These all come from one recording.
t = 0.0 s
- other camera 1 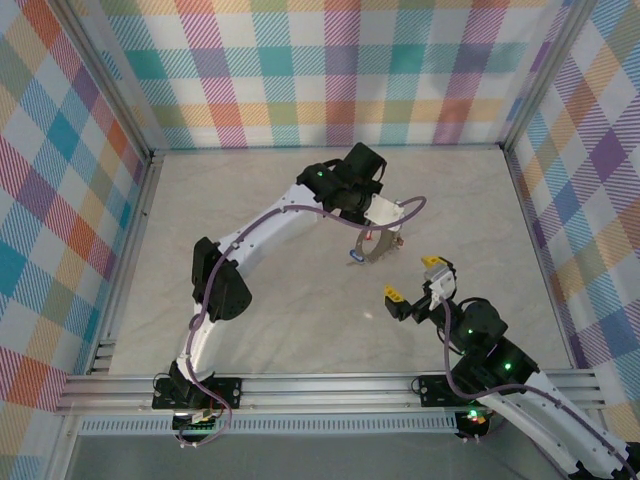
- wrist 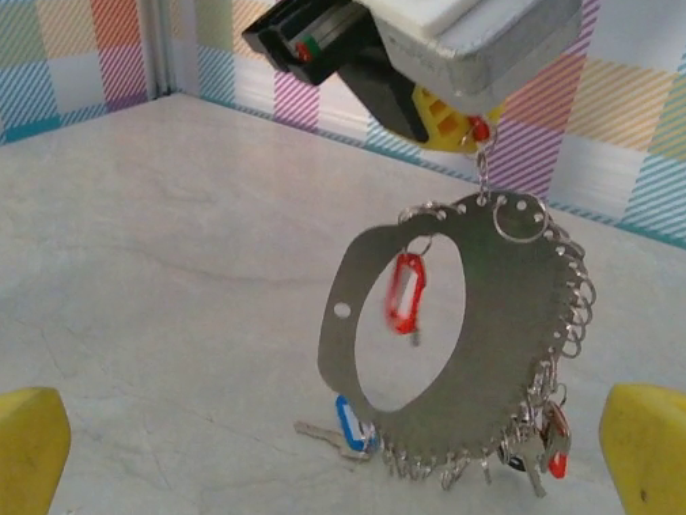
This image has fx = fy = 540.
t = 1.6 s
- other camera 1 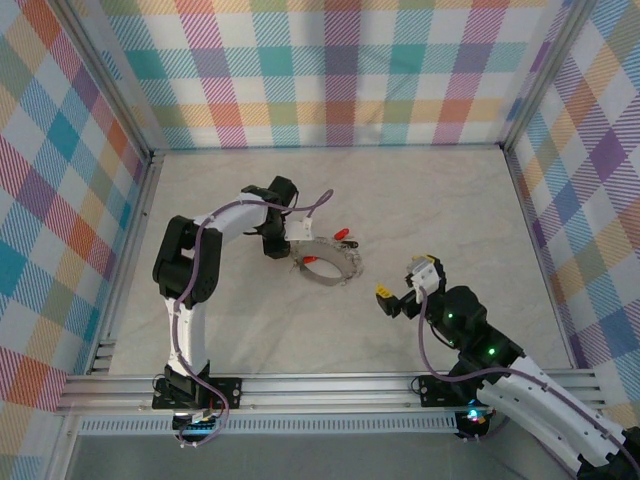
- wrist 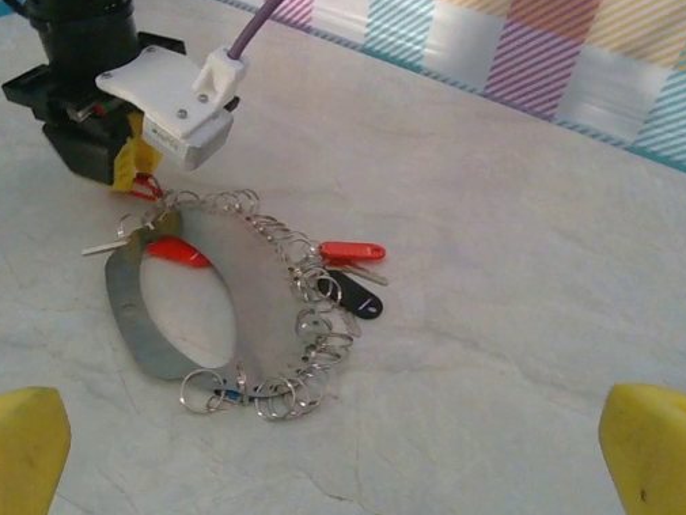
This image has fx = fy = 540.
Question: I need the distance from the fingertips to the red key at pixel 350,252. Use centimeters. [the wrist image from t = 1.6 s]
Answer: 28.4 cm

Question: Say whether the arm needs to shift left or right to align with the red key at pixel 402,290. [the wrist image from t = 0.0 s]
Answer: right

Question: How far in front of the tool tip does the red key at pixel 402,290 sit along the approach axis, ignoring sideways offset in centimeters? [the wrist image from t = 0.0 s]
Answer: 17.2 cm

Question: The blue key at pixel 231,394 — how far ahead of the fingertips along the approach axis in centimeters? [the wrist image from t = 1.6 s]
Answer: 15.1 cm

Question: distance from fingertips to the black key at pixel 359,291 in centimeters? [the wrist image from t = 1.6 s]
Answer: 26.5 cm

